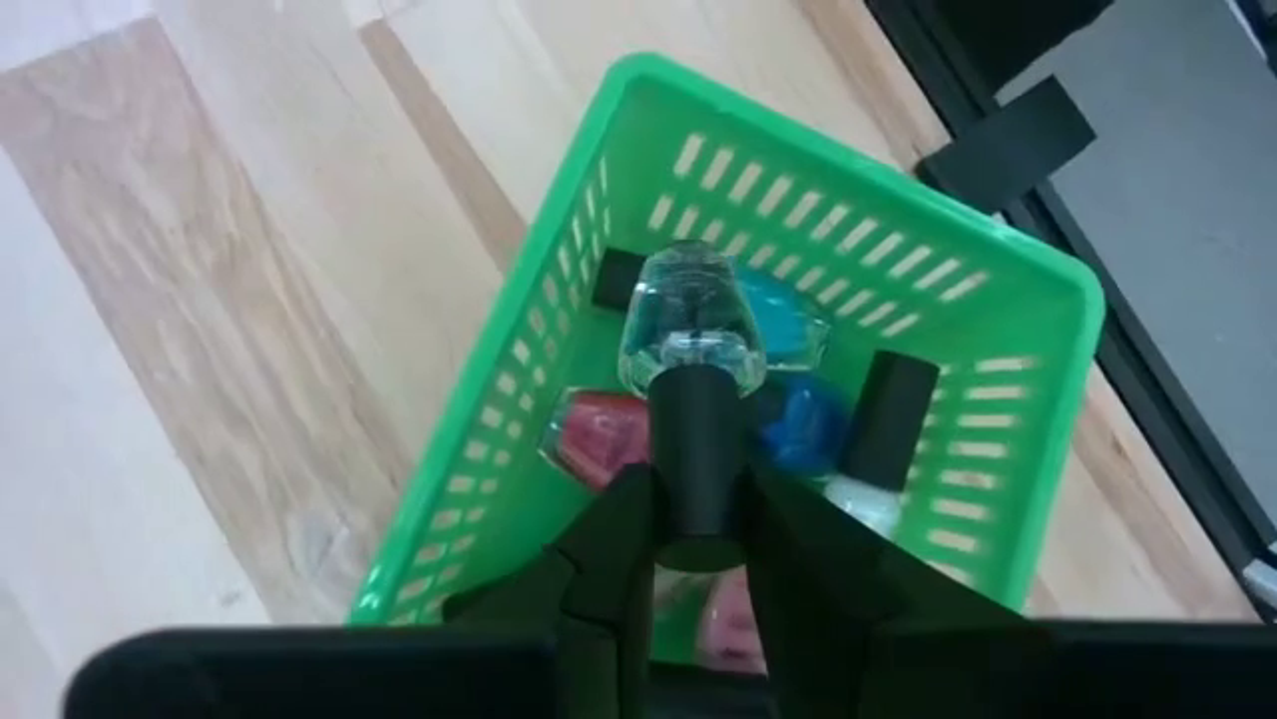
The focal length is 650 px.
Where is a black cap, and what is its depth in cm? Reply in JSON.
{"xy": [890, 408], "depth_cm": 15.0}
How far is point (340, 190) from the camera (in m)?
0.173
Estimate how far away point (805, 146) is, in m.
0.129
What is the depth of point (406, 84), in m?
0.180
